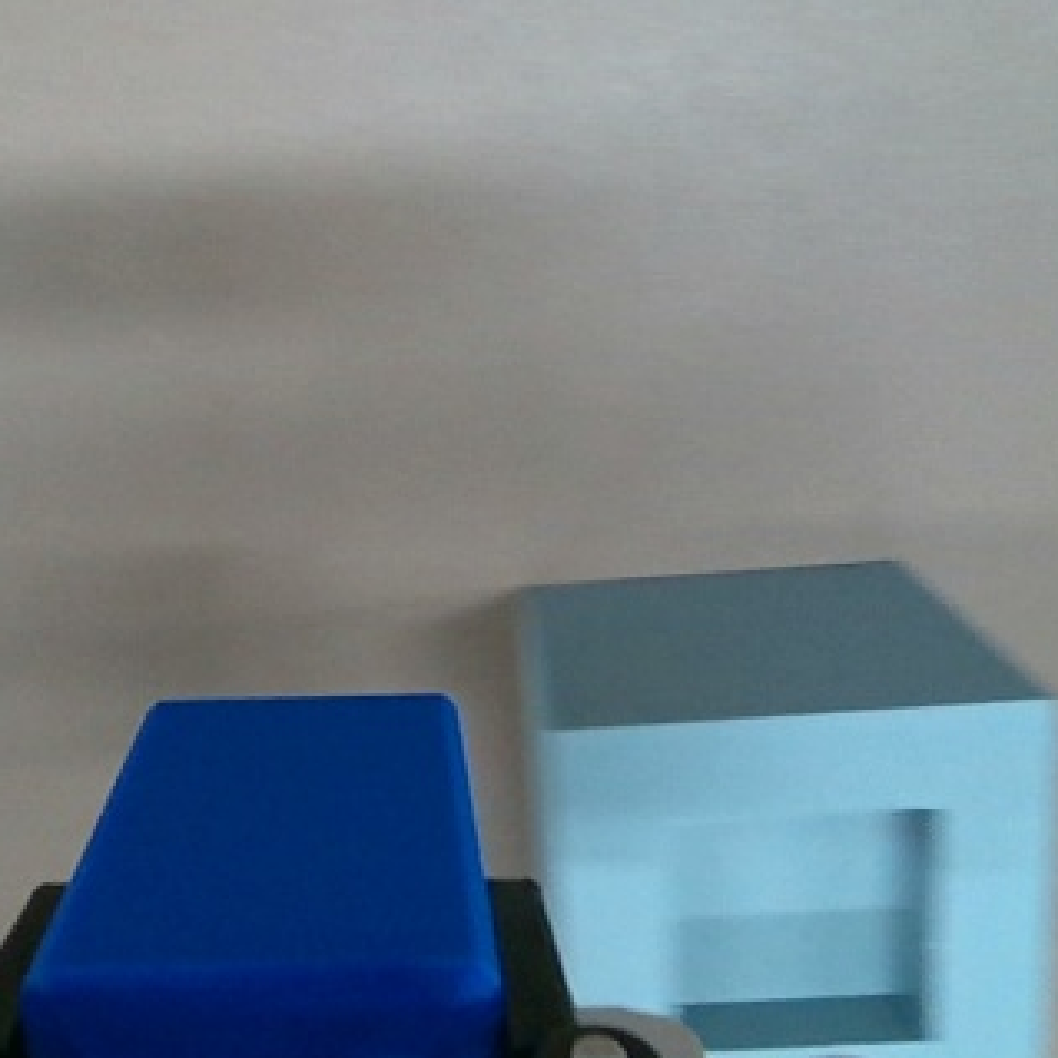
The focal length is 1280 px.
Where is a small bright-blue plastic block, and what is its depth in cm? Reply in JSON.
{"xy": [263, 993], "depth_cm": 11.3}
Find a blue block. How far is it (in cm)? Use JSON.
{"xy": [800, 787], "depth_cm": 23.0}
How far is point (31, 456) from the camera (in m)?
0.302
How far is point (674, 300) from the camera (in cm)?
28.8
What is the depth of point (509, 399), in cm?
29.5
